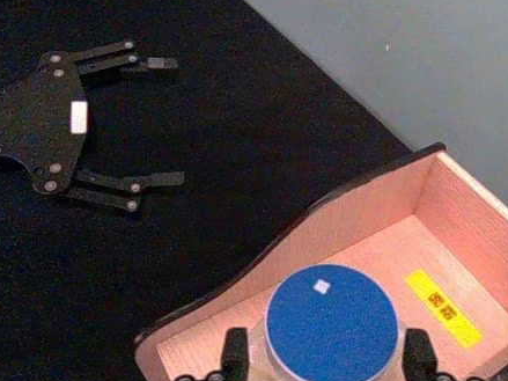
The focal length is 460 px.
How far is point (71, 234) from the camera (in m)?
0.364
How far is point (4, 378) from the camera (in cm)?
28.9
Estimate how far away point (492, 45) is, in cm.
33.9
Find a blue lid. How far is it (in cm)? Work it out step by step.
Pixel: (330, 320)
Edges: (266, 325), (397, 325)
Apparent span = 397 - 266 = 131 px
Real span ≈ 4.4 cm
Depth = focal length * real span / apparent span = 460 * 4.4 / 131 = 15.5 cm
